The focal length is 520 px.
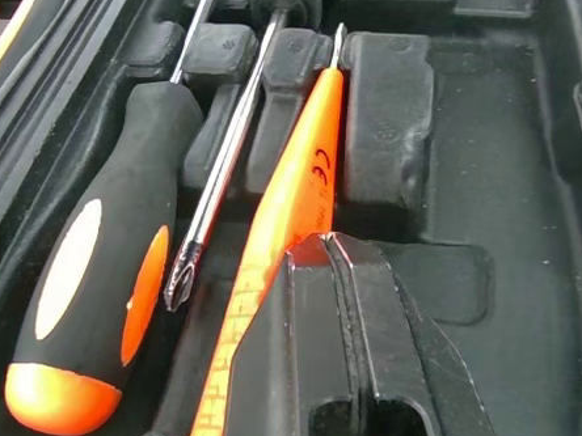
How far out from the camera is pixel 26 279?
104mm

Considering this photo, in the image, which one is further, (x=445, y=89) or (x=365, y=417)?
(x=445, y=89)

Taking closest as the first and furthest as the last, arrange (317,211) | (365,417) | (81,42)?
(365,417), (317,211), (81,42)

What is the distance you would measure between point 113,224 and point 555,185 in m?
0.099

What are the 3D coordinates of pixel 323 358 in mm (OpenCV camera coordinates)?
(4, 16, 59)

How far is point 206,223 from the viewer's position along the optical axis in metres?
0.110

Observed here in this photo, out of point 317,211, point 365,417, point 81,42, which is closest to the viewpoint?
point 365,417

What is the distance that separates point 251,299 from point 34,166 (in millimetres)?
62

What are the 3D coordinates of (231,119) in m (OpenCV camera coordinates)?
(-0.014, -0.023, 0.124)

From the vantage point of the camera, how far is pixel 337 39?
0.132 metres

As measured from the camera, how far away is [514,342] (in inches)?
4.09

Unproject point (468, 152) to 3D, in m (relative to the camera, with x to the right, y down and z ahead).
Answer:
(0.044, -0.016, 0.128)

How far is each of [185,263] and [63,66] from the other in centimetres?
6.3

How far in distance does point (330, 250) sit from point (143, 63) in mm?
80

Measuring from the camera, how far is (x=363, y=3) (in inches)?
5.85

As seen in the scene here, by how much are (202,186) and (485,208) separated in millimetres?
65

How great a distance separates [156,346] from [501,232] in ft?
0.260

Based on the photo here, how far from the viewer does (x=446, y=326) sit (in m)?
0.108

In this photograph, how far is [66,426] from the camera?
8.9 cm

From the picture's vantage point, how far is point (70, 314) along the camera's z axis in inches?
3.69

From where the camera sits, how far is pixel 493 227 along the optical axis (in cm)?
11.7

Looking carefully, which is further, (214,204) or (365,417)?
(214,204)

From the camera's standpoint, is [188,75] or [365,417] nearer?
[365,417]
